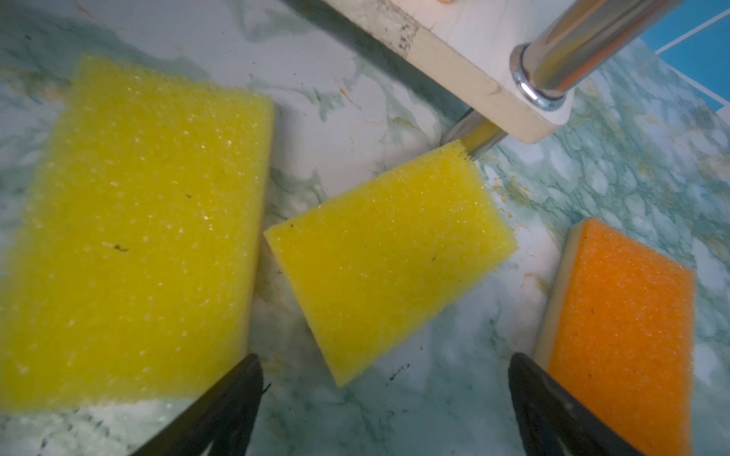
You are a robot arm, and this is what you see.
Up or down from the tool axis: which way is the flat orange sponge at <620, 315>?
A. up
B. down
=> B.
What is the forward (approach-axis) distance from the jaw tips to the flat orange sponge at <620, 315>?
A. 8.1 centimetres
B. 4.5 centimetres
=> B.
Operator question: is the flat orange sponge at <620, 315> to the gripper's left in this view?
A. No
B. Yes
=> A.
